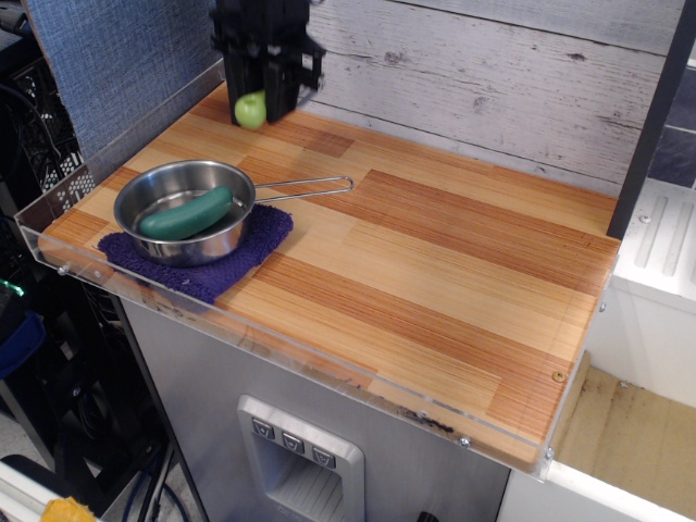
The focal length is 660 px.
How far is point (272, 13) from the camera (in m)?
0.454
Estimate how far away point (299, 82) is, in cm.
47.8
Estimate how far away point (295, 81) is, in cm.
48.0
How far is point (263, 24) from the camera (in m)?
0.458
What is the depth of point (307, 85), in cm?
47.5
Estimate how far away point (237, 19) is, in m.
0.487
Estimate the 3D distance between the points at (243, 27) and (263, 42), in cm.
2.0
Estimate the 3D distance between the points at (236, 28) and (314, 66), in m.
0.066
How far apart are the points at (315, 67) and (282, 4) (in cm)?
4.8
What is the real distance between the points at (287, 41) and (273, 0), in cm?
2.9
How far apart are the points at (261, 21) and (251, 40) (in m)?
0.018
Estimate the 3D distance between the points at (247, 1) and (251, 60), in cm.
4.8
